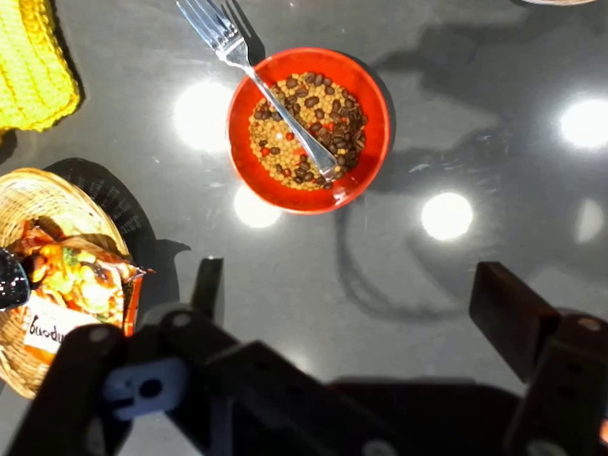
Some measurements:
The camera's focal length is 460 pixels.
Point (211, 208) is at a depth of 46.9 cm.
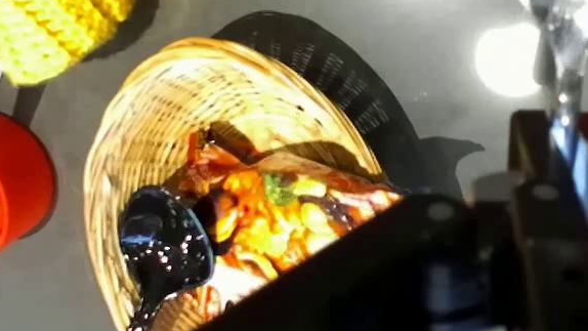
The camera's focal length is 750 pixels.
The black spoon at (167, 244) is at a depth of 43.3 cm.
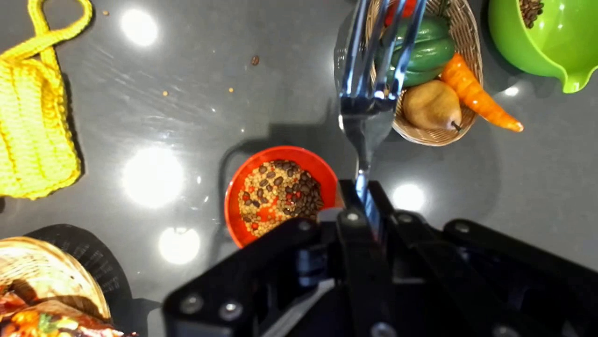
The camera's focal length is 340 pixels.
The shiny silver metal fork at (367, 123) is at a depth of 15.4 cm.
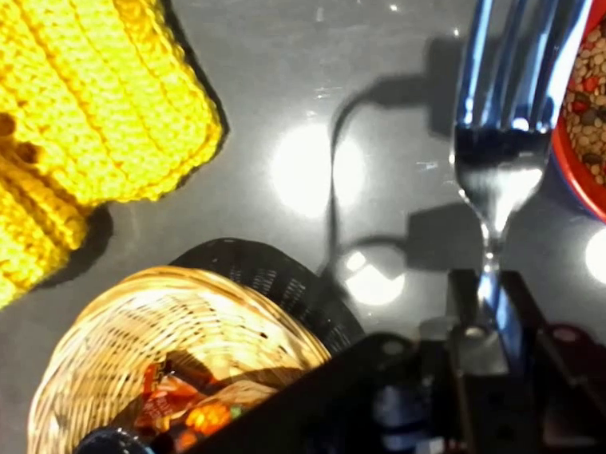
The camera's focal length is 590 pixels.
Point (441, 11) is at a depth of 30.6 cm.
